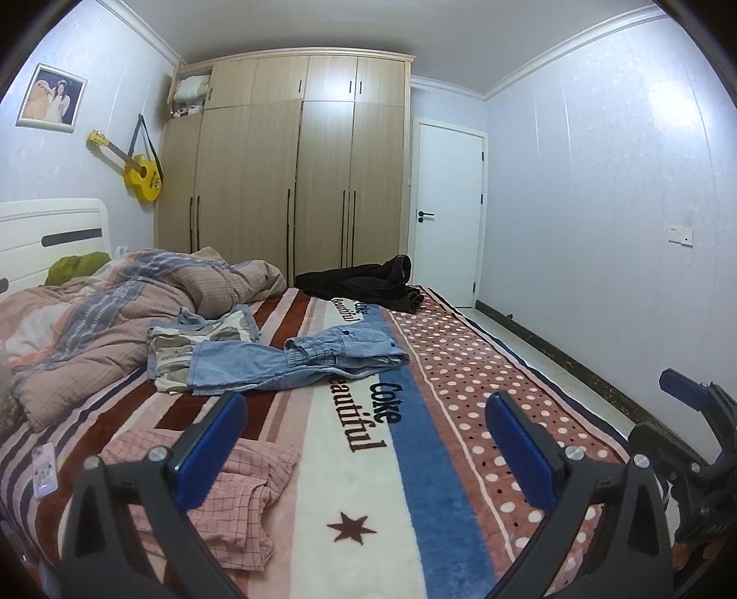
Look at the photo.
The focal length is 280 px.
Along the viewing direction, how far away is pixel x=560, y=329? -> Around 177.1cm.
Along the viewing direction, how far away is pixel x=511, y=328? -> Around 239.4cm.
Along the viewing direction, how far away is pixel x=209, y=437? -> Around 7.8cm.
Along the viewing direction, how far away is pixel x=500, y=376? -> Around 60.1cm.
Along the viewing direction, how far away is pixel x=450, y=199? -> Around 269.5cm.
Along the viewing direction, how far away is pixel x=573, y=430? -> Around 37.9cm.
